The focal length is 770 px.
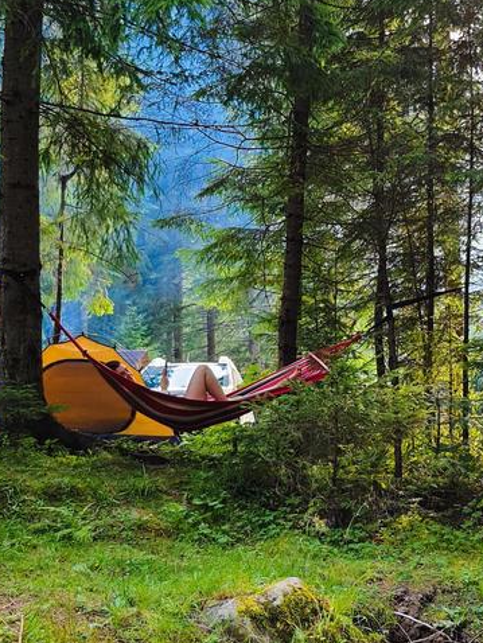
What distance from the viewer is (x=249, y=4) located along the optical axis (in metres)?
5.35

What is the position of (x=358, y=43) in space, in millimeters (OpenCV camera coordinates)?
(1182, -2806, 7509)

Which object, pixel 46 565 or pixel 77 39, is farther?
pixel 77 39

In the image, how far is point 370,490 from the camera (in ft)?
16.7

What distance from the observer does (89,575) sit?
3.69 meters

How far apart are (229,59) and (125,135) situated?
1.14 meters

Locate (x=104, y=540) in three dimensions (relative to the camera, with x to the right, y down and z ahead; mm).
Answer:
(-729, 1181, 4368)

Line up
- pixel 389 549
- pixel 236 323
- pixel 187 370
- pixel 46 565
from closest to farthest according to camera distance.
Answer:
pixel 46 565
pixel 389 549
pixel 187 370
pixel 236 323

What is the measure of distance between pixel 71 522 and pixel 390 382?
7.51ft

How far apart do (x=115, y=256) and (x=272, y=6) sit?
2.77 m

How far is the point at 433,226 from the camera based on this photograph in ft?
25.5

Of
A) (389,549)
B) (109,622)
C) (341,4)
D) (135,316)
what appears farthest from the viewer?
(135,316)

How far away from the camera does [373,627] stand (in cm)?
345

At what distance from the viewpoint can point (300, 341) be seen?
7.47 m

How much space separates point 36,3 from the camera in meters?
5.09

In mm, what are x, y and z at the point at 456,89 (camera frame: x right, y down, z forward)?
(1937, -2091, 6629)

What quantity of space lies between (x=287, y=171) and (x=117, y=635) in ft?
15.1

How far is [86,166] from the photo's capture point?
21.5ft

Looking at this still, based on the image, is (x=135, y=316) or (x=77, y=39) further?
(x=135, y=316)

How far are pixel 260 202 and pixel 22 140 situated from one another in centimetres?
226

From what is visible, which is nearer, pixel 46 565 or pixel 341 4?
pixel 46 565

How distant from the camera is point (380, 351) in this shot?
287 inches

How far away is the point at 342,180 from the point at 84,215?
8.50ft
